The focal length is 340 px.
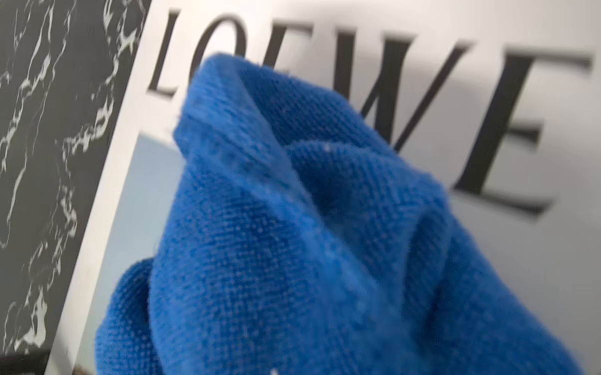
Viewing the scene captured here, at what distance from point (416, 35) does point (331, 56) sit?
0.026 metres

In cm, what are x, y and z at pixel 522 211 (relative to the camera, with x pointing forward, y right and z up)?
(8.8, 5.5, -0.6)

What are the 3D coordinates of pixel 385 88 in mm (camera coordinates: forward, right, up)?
(105, 25, 27)

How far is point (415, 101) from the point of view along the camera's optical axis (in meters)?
0.101

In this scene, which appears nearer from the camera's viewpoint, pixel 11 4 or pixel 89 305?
pixel 89 305

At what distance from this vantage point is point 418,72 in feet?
0.334

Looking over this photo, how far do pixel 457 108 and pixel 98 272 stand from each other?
0.165 m

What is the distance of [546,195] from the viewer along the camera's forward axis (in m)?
0.086

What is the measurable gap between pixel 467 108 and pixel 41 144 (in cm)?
24.1

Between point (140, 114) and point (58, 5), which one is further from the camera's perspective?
point (58, 5)

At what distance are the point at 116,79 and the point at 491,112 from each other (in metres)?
0.173

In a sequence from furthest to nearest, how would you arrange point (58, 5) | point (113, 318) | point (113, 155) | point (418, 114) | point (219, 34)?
point (58, 5) > point (113, 155) > point (219, 34) > point (418, 114) > point (113, 318)

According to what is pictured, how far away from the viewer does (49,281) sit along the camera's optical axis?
188mm

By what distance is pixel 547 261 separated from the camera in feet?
0.278

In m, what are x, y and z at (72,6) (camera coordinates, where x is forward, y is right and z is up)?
(0.205, -0.144, 0.106)

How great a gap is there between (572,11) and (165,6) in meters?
0.152

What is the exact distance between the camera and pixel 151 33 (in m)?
0.161

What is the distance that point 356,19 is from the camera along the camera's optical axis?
0.112m

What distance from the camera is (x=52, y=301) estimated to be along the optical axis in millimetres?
185

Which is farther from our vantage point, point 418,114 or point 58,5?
point 58,5

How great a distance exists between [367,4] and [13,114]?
0.261m

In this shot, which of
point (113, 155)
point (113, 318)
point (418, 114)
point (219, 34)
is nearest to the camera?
point (113, 318)

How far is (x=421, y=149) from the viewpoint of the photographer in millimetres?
99
